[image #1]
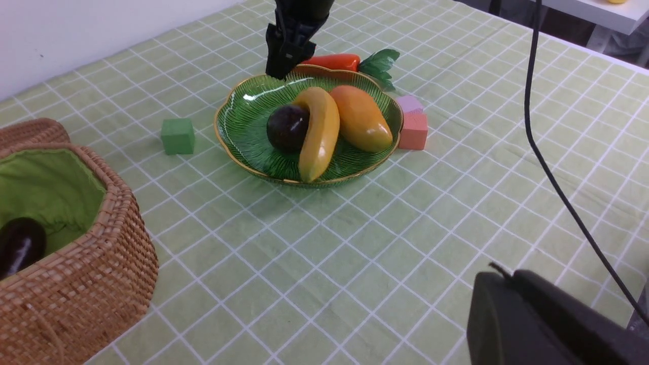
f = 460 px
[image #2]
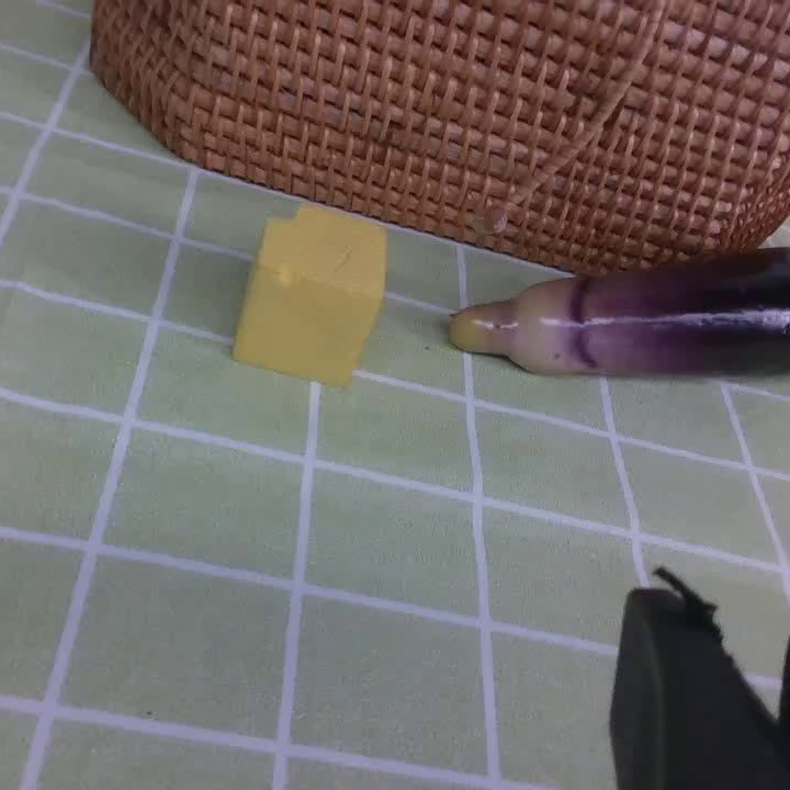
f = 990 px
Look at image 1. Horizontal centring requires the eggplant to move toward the right.
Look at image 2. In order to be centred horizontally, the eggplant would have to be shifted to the left.
